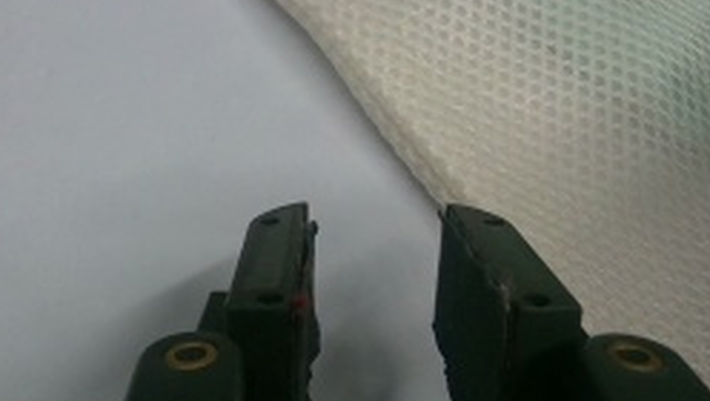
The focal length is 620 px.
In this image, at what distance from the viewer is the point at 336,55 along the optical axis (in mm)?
156

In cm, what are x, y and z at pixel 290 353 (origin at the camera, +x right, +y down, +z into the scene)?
(-0.8, 1.8, 7.4)

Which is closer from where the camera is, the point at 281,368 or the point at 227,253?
the point at 281,368

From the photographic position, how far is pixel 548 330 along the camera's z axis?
0.073 meters

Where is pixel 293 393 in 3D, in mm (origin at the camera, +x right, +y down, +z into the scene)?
(-8, 24, 75)

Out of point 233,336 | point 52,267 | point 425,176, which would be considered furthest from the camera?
point 425,176

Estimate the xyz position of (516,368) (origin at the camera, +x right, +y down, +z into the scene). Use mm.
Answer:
(19, 20, 74)

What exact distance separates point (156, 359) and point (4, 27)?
12.4 cm

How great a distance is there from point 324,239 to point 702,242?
0.288 feet

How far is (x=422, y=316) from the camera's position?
129 millimetres

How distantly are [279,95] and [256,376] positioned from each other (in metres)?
0.094

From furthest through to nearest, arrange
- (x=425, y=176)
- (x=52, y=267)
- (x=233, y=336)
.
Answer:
1. (x=425, y=176)
2. (x=52, y=267)
3. (x=233, y=336)

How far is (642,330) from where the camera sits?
0.132 metres

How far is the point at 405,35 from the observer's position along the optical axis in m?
0.160

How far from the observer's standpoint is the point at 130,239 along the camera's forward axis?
0.128 meters

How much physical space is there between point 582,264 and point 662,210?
0.095 feet

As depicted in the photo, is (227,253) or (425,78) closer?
(227,253)

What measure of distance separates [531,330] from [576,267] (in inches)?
2.70

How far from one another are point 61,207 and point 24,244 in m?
0.011

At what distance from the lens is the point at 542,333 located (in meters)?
0.073

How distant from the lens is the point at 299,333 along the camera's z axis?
78 millimetres

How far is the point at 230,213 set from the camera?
13.5 centimetres
